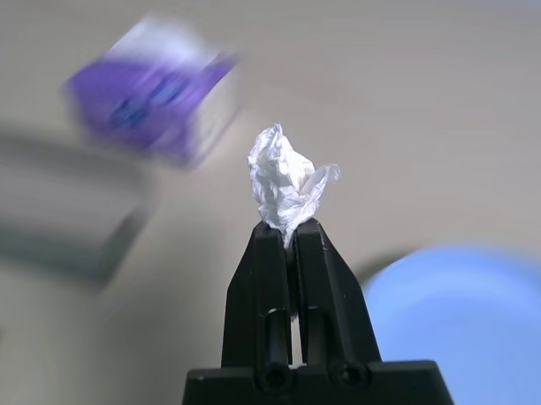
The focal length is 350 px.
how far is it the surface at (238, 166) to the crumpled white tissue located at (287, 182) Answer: ~9.0 inches
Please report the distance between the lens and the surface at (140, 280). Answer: ~9.7 inches
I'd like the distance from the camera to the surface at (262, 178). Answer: ~4.6 inches
